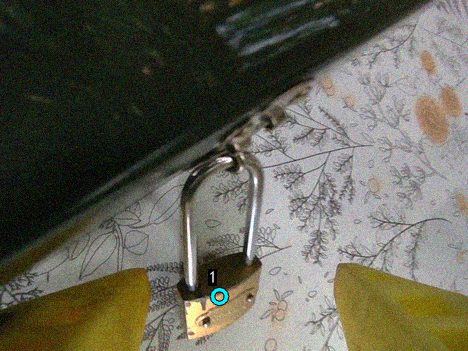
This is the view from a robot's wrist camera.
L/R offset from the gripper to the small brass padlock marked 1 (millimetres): left by 7
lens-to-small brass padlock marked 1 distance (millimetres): 91
